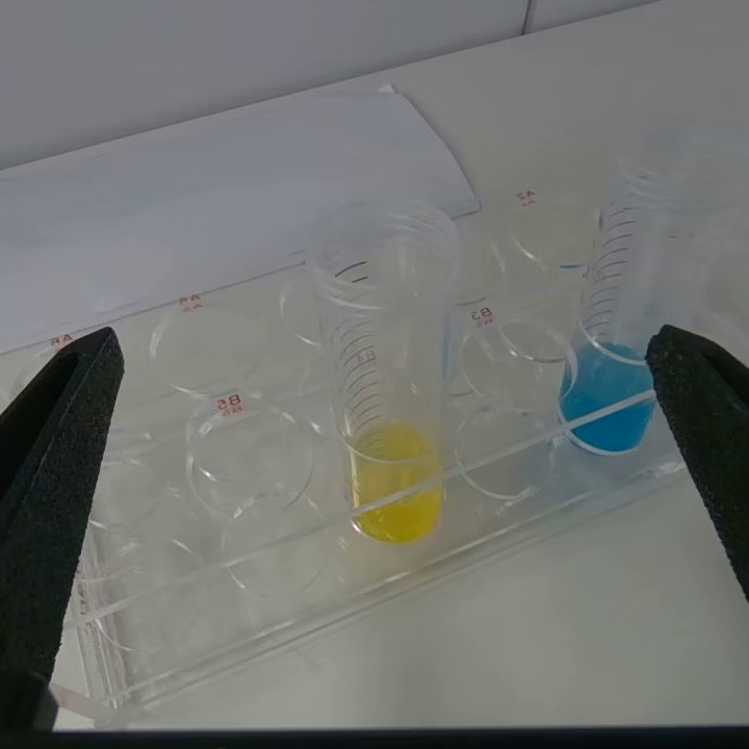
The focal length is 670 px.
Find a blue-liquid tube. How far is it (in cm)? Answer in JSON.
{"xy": [641, 263], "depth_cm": 16.2}
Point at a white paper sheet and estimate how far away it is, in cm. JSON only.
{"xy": [40, 253], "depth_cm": 29.1}
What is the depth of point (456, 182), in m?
0.313
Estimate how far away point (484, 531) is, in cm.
22.4
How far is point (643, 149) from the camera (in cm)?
33.0
